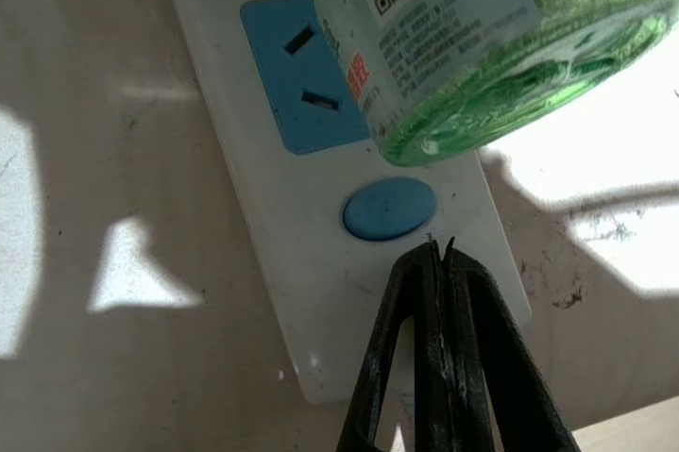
### the round blue button broader than 3.5 cm
Return JSON.
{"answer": false}

### How long is the round blue button, as best you can tell? Measure in centimeters. Return JSON.
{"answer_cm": 2.5}

### Compute the depth of the round blue button in camera coordinates. Measure in centimeters. Return JSON.
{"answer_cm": 14.9}

### How far are the round blue button and the strip from each other? Measure in centimeters. Return JSON.
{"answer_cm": 2.3}

